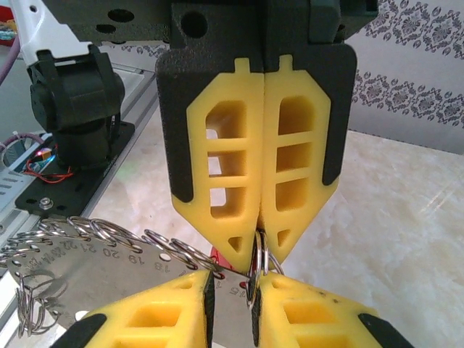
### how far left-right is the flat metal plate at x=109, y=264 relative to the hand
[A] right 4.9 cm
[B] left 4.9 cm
[B] left 4.9 cm

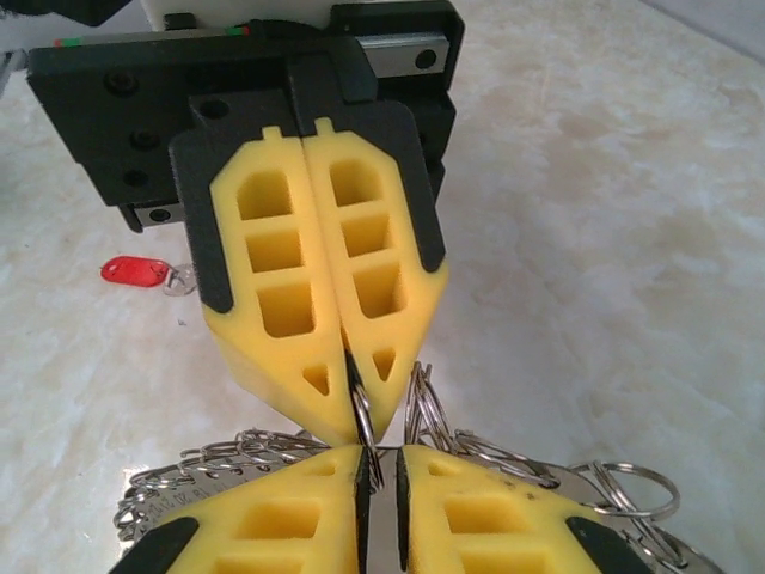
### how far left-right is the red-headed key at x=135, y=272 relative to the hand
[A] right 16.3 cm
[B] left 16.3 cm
[B] left 16.3 cm

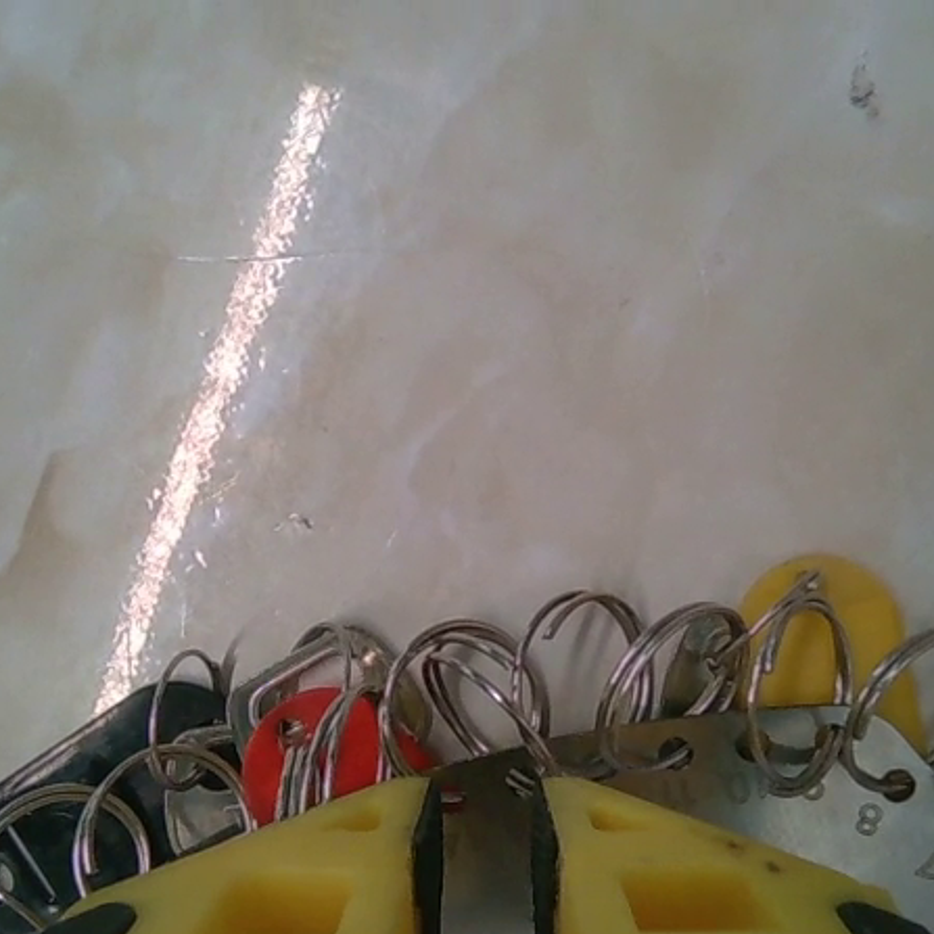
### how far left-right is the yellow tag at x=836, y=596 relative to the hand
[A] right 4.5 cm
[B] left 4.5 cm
[A] right 4.5 cm

